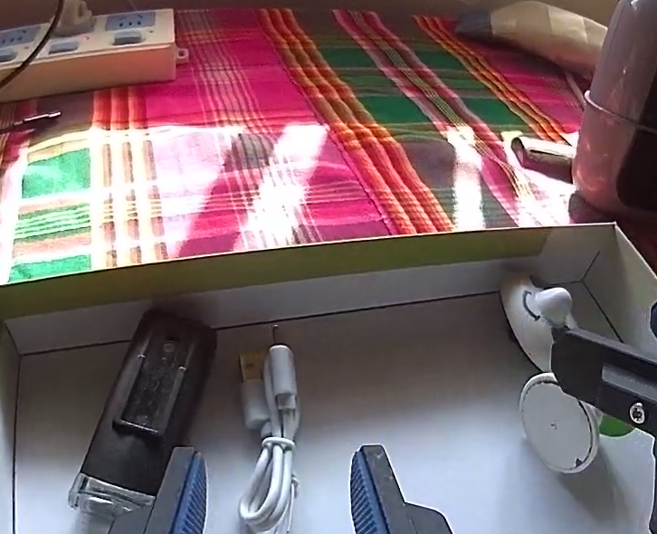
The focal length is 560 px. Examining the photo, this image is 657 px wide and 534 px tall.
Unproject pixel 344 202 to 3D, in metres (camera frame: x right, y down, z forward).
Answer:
(0.007, -0.030, 0.255)

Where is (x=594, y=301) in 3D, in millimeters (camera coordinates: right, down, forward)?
(118, 13, 228)

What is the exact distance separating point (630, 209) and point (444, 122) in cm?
12.1

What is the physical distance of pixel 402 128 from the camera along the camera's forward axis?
0.314 m

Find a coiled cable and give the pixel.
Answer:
(270, 448)

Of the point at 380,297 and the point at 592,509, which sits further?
the point at 380,297

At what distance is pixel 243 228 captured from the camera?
22.9 centimetres

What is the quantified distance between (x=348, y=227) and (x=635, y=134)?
5.91 inches

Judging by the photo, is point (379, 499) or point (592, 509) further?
point (592, 509)

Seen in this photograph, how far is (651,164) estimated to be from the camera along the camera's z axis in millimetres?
247

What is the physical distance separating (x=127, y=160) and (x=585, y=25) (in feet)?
1.264

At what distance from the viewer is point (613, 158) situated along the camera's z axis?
25.3cm

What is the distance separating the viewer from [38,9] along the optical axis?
402mm

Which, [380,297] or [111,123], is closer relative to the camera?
[380,297]

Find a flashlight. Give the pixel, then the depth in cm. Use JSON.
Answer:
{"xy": [146, 398], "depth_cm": 14.3}

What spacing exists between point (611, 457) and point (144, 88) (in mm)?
306

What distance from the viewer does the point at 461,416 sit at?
0.588 feet

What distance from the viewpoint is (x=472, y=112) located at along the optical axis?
0.345 metres

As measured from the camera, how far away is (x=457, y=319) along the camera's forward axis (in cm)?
20.8
